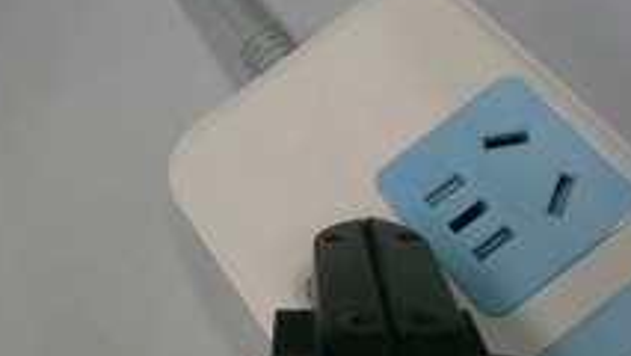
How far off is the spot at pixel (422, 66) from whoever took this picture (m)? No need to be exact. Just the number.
0.13
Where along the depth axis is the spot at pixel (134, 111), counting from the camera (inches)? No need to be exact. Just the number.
7
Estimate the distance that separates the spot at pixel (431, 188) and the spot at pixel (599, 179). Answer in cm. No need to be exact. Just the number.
3
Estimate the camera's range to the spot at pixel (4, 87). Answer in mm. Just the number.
184
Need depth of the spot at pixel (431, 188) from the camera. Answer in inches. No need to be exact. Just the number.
5
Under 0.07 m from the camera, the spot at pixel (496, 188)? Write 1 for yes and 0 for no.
0
